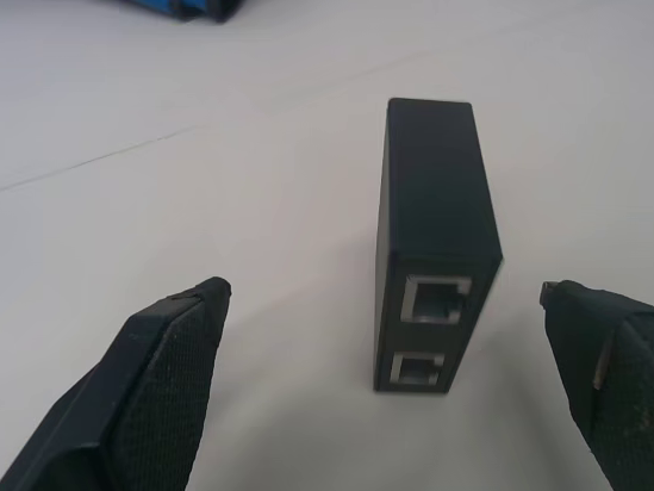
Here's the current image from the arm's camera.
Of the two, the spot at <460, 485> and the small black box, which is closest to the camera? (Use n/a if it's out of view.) The small black box.
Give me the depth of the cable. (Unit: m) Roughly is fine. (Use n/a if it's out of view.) n/a
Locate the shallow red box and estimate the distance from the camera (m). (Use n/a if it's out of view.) n/a
